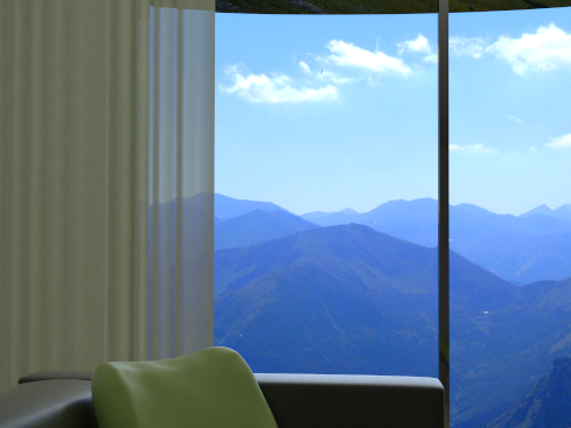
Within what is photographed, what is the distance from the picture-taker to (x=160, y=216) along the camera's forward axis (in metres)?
4.66

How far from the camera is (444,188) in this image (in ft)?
15.6

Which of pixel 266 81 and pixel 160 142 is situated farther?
pixel 266 81

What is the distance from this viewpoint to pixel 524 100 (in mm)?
10827

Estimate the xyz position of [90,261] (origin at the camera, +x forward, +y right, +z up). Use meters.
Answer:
(4.69, -0.89, -0.22)

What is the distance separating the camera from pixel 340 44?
11.0 metres

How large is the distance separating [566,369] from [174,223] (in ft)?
22.7

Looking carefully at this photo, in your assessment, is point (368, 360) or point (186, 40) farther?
point (368, 360)

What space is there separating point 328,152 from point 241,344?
2.22 metres

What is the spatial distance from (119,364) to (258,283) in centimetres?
861

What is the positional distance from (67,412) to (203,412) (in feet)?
1.03

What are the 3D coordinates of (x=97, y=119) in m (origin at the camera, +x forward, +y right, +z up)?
(4.72, -0.86, 0.43)

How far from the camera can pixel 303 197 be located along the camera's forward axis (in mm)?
10895

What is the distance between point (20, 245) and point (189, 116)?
0.98 metres

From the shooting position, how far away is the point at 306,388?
2.38m

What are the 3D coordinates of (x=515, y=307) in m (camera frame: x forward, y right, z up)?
(10.71, 2.36, -0.96)

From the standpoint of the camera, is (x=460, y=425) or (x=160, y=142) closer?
(x=160, y=142)

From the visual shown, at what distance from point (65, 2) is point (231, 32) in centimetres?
623

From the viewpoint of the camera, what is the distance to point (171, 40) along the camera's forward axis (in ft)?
15.5

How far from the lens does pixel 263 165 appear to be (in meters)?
10.9

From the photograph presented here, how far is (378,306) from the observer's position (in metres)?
10.8
